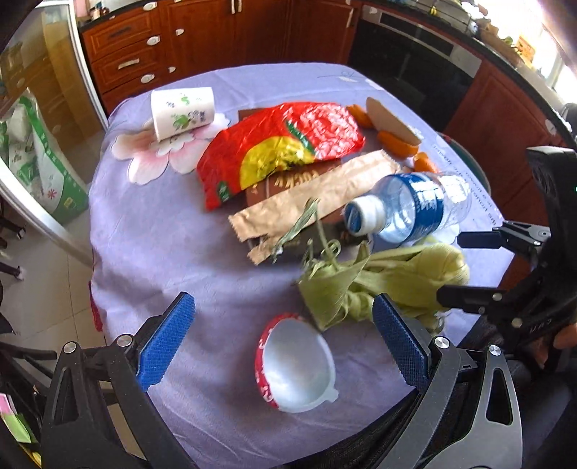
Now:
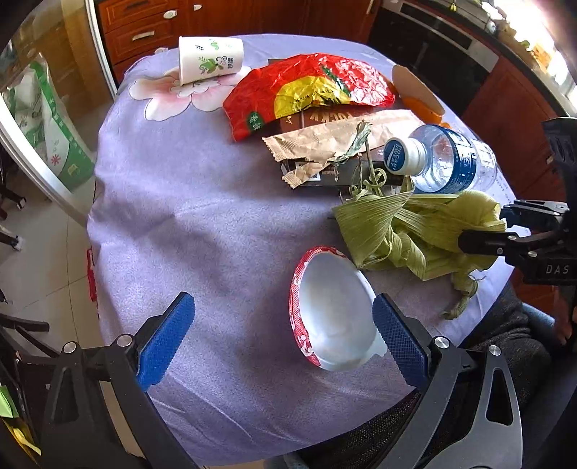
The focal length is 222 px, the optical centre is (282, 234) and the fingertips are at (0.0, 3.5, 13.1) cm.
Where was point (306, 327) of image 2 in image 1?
[268, 380]
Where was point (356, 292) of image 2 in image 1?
[315, 348]
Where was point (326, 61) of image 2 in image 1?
[291, 114]
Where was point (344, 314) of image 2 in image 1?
[305, 367]
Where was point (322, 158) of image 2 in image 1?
[283, 232]
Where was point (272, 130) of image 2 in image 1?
[240, 200]
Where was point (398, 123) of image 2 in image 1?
[365, 173]
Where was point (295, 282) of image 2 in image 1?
[261, 346]
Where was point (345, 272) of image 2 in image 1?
[306, 334]
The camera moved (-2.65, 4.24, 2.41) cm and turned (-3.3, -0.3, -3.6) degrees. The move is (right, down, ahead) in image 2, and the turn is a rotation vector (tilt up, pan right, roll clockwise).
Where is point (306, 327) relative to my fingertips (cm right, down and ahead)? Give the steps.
Match in image 1: (268, 380)
Lens distortion: too large to triangulate
Depth ~ 11.4 cm
Right of the camera ~ 1.3 cm
Down from the camera ~ 5.1 cm
Offset = (right, down, depth) - fingertips = (1.3, 5.1, 11.4) - (0.0, 3.5, 13.1) = (1.3, 1.6, -1.7) cm
If I closed now, would that point be between the fingertips? maybe
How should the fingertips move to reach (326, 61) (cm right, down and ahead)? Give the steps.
Match in image 1: (291, 114)
Lens distortion: too large to triangulate
Depth ~ 17.3 cm
Right of the camera ~ 4.5 cm
Down from the camera ~ -17.7 cm
Offset = (right, down, depth) - fingertips = (4.5, -17.7, 17.3) - (0.0, 3.5, 13.1) = (4.5, -21.2, 4.2) cm
If I closed now, would that point be between the fingertips? no
